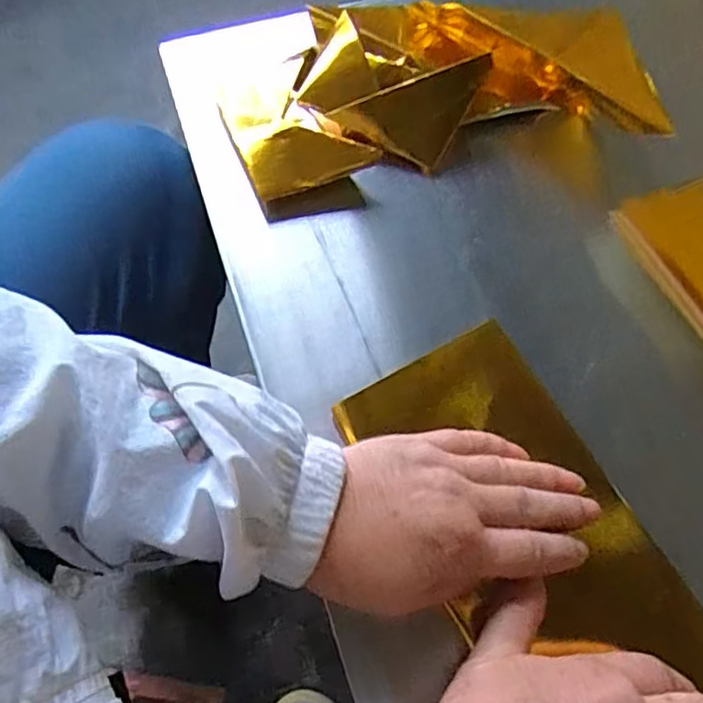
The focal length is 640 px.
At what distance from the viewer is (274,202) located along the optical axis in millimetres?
382

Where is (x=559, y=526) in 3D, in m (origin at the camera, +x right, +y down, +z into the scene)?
(0.100, 0.084, 0.305)

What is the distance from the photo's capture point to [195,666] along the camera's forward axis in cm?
73.2

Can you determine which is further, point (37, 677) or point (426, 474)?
point (426, 474)

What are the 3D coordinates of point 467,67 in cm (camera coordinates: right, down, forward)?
(7.2, -17.5, 39.2)

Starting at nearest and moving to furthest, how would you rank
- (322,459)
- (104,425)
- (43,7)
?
1. (104,425)
2. (322,459)
3. (43,7)

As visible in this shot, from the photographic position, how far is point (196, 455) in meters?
0.260

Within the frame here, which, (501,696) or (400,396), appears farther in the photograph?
(400,396)

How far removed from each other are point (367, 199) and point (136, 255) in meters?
0.183

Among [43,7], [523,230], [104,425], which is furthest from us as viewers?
[43,7]

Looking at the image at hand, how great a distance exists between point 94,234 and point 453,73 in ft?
0.866

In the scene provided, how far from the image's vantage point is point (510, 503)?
0.299 metres

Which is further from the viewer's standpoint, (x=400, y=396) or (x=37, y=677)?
(x=400, y=396)

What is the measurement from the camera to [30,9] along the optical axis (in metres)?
1.454

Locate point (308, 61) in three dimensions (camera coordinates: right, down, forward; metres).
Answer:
(-0.028, -0.192, 0.424)

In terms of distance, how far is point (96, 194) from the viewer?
432 mm

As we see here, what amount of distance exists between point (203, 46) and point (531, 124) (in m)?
0.233

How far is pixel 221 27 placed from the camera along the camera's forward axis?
0.447m

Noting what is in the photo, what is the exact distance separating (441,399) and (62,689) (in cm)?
21.2

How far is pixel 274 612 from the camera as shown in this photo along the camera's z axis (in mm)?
760

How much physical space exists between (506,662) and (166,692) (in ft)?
1.748

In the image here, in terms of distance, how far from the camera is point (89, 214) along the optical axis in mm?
437

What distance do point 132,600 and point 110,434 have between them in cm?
57.5
